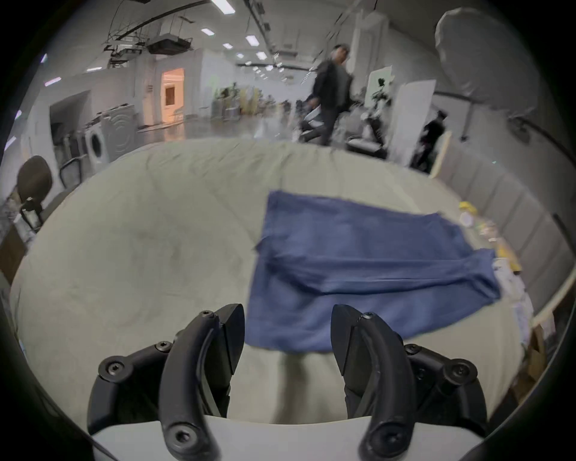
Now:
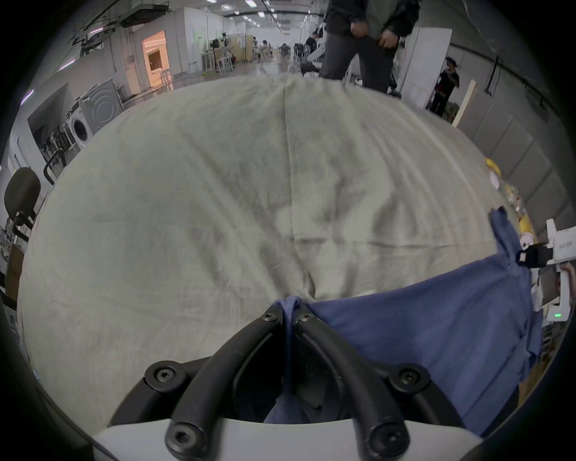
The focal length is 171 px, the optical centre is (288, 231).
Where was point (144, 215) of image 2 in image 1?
[186, 243]
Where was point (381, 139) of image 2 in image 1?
[353, 202]
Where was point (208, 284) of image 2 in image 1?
[233, 286]
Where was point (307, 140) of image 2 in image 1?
[297, 206]
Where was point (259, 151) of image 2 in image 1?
[265, 212]
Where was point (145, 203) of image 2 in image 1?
[186, 235]
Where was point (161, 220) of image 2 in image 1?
[200, 247]
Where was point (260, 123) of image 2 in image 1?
[266, 190]
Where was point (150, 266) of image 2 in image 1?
[192, 274]
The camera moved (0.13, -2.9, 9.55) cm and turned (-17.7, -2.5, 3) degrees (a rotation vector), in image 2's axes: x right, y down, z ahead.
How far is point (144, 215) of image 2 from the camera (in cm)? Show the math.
Same point in image 1: (186, 243)
Lens distortion: too large to triangulate
Depth ~ 13.0 cm
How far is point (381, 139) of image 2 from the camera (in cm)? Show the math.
Same point in image 1: (353, 202)
Lens distortion: too large to triangulate
Depth ~ 23.5 cm
